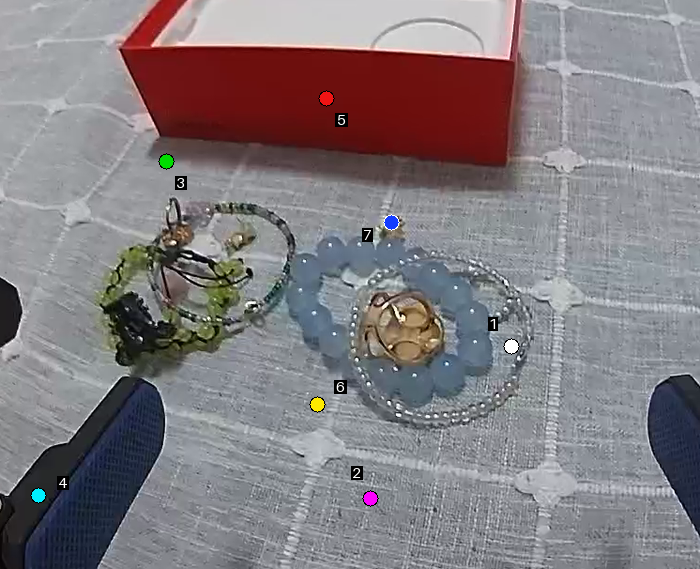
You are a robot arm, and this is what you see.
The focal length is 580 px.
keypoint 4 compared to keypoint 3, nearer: keypoint 4
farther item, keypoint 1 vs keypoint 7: keypoint 7
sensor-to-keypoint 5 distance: 23.4 cm
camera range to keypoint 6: 19.1 cm
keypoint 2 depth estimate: 16.9 cm
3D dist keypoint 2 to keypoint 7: 11.0 cm
